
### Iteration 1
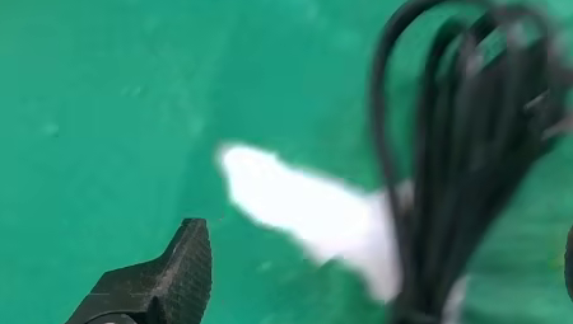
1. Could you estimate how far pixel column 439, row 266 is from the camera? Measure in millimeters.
Approximately 184 mm
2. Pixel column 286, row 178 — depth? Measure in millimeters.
Approximately 223 mm
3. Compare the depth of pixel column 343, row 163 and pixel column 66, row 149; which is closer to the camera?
Pixel column 343, row 163

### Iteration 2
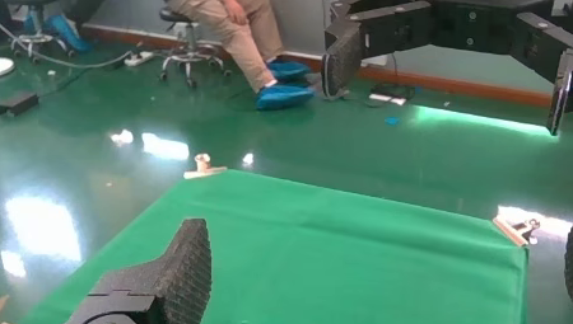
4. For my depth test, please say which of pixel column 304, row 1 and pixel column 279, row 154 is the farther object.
Pixel column 304, row 1
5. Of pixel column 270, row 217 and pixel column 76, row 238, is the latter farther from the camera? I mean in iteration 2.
Yes
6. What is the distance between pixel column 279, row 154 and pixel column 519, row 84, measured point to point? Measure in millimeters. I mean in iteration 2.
Approximately 1530 mm
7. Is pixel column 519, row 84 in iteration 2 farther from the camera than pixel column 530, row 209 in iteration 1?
Yes
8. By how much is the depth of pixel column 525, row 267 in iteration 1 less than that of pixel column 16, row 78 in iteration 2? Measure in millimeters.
3518 mm
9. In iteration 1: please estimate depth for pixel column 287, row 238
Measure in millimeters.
Approximately 219 mm
